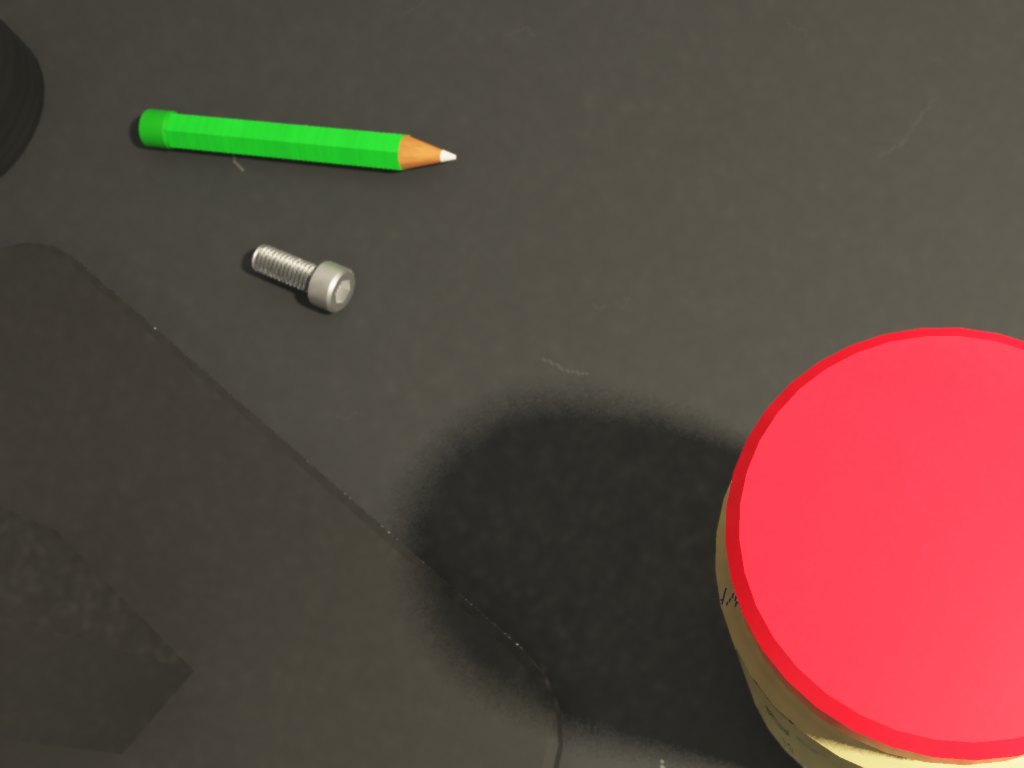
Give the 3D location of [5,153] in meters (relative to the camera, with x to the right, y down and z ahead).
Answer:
(-0.150, -0.068, 0.369)

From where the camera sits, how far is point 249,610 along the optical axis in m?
0.299

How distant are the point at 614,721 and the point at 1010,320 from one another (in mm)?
131

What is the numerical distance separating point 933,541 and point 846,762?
0.126ft

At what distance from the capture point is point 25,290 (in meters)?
0.345

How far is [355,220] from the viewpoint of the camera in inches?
13.44

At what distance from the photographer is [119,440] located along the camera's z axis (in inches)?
12.69

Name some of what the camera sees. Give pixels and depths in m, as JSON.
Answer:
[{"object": "bolt", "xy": [307, 277], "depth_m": 0.328}]

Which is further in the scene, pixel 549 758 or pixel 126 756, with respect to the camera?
pixel 126 756

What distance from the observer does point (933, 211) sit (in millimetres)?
306

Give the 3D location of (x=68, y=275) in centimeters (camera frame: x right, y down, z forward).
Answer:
(-12.2, -3.0, 34.4)

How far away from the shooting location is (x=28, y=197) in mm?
369

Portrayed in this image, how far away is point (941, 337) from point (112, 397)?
0.739ft

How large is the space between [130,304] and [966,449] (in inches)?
9.76

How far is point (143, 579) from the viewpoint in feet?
1.009

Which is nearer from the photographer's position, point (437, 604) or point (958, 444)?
point (958, 444)

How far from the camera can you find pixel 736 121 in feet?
1.070

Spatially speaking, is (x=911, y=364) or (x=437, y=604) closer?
(x=911, y=364)
